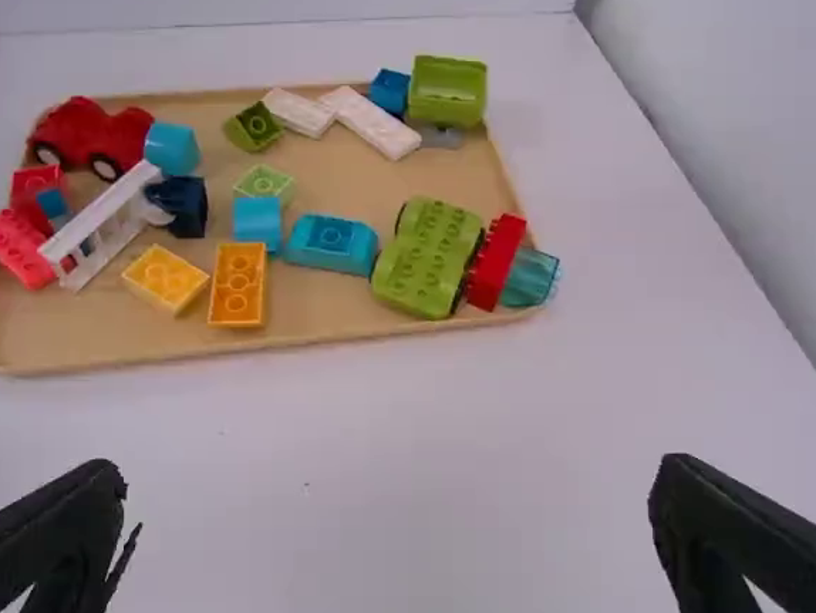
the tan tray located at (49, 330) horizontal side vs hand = left
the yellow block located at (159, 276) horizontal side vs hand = left
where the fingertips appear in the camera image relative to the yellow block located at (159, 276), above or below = below
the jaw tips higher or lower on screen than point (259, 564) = higher
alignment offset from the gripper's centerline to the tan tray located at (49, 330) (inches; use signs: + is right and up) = (-8.7, -4.3)
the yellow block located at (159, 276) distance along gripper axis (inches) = 10.1
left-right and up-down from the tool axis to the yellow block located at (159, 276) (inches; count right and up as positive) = (-5.9, -3.2)
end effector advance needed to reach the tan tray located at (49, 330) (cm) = 23.7
